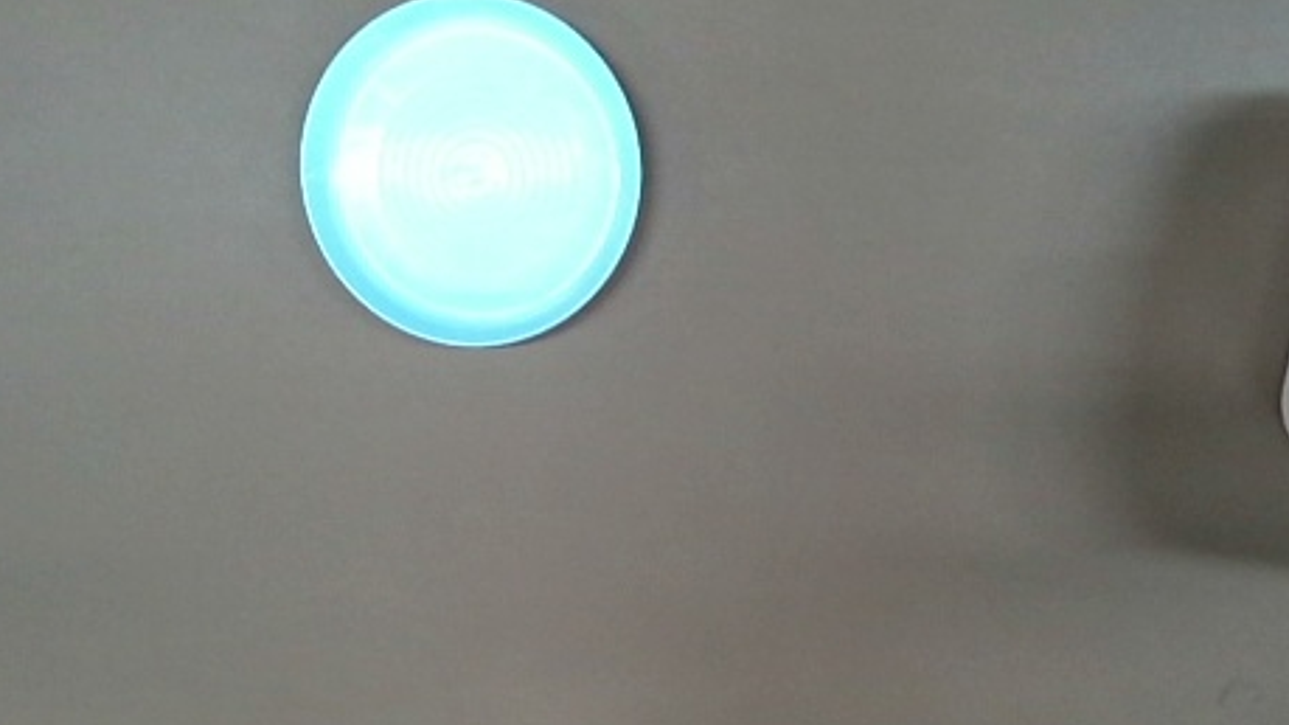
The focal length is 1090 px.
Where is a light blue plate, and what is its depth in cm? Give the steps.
Location: (470, 161)
Opposite edges: (301, 168), (638, 168)
Apparent size = 638 − 301 = 337 px
Physical size ≈ 18.3 cm
Depth = focal length × physical size / apparent size = 1090 × 18.3 / 337 = 59.2 cm
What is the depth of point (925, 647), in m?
0.647
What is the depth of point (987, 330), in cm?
60.7
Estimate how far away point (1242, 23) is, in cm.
56.8
